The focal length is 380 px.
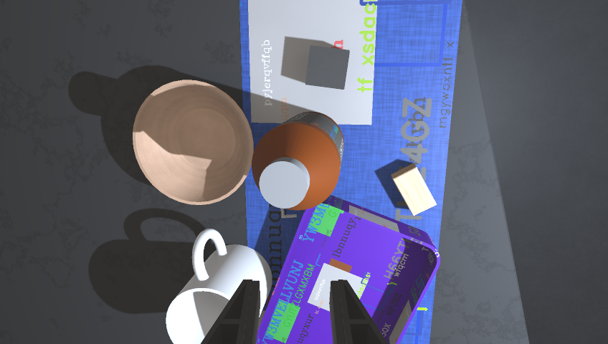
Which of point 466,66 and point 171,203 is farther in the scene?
point 171,203

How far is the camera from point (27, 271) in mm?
465

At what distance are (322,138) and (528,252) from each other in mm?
1088

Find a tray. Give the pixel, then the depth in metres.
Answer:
(355, 258), 0.401 metres

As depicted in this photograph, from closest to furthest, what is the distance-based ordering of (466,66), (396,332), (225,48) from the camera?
(466,66)
(225,48)
(396,332)

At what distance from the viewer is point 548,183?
1.052 meters

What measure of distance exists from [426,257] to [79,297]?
1.357 ft

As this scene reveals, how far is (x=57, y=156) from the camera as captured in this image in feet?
1.385

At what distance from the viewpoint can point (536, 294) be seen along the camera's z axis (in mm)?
1131

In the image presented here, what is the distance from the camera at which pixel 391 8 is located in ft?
1.124

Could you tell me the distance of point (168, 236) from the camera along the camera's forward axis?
1.403ft

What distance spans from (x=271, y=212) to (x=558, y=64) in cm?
95.7

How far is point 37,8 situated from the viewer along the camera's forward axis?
0.386 meters

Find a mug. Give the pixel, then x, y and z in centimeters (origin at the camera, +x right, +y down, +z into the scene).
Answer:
[218, 279], at (-7.8, 9.9, 34.5)

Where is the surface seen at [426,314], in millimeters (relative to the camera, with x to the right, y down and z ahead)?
(133, 155, 408)

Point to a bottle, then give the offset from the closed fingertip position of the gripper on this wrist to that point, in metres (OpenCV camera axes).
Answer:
(299, 161), offset (0.000, -0.042, 0.125)

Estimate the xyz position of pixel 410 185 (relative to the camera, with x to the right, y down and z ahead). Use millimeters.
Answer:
(101, 13, 359)

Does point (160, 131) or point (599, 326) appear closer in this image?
point (160, 131)

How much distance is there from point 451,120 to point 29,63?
0.438 m

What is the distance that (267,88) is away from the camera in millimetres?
374

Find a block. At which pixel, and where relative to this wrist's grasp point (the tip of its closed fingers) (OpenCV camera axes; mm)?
(327, 67), offset (24, -129, 224)

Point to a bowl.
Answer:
[193, 142]
